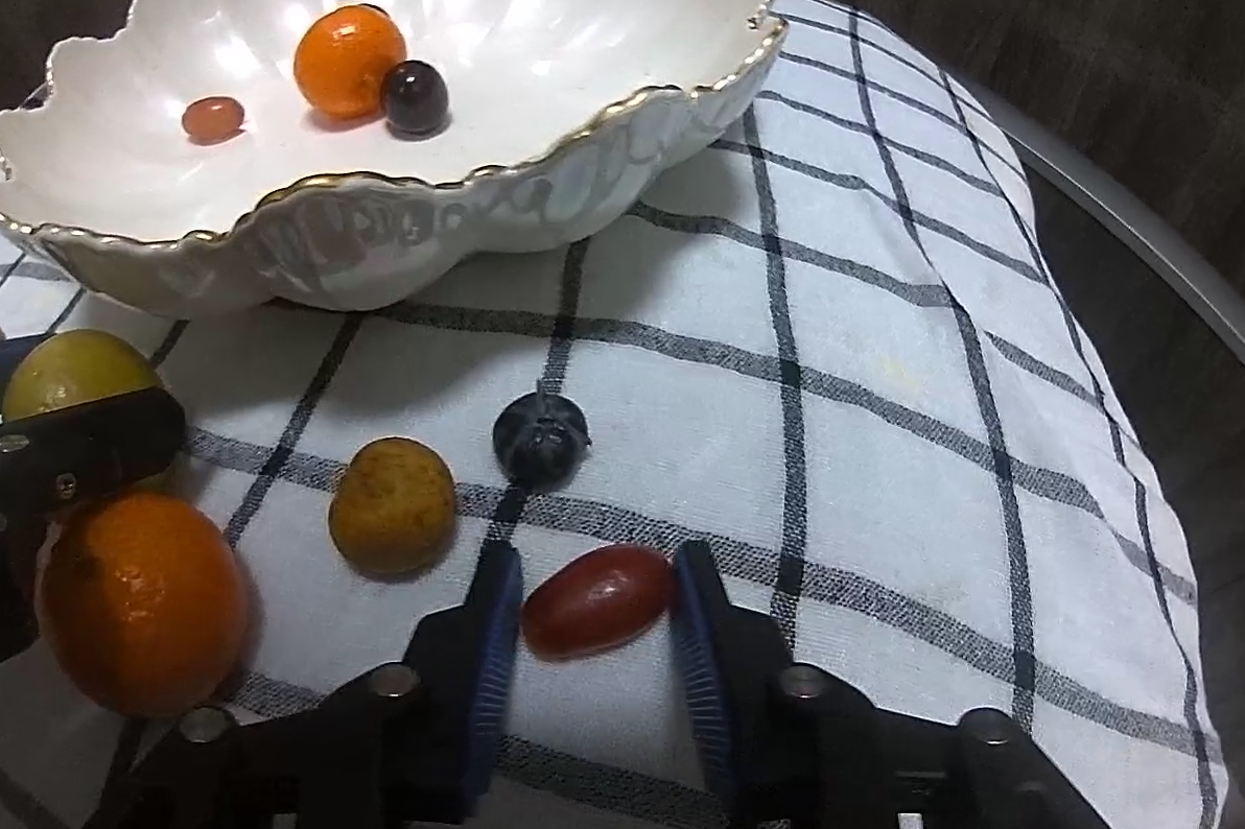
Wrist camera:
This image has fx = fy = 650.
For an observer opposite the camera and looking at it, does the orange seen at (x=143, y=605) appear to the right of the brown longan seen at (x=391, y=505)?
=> Yes.
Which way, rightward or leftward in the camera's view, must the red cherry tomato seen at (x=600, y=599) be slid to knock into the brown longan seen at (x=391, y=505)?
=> Leftward.
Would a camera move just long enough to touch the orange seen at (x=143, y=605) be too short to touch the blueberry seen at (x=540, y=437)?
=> Yes.
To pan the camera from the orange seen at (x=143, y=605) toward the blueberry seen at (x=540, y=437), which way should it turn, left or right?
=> Right.
